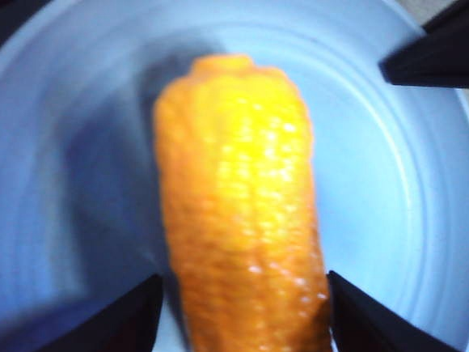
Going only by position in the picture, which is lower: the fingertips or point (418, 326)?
Point (418, 326).
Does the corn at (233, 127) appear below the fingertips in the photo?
No.
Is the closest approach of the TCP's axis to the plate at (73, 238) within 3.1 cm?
No.
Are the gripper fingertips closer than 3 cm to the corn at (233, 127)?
No.
